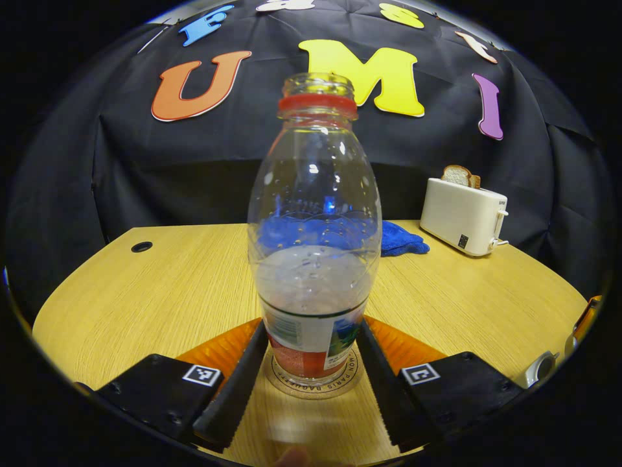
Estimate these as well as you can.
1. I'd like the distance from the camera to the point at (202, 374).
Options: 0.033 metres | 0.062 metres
0.062 metres
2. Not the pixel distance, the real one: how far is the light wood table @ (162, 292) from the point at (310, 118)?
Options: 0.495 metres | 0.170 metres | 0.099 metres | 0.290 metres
0.290 metres
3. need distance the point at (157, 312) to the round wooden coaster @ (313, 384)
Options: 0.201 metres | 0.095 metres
0.201 metres
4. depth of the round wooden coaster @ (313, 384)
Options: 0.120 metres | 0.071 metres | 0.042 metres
0.120 metres
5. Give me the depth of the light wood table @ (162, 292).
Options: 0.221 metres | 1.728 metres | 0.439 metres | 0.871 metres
0.221 metres
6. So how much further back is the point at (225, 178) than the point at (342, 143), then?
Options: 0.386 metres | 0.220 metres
0.386 metres
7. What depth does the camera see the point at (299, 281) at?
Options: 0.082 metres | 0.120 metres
0.082 metres
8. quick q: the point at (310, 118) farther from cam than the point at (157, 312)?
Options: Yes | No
No
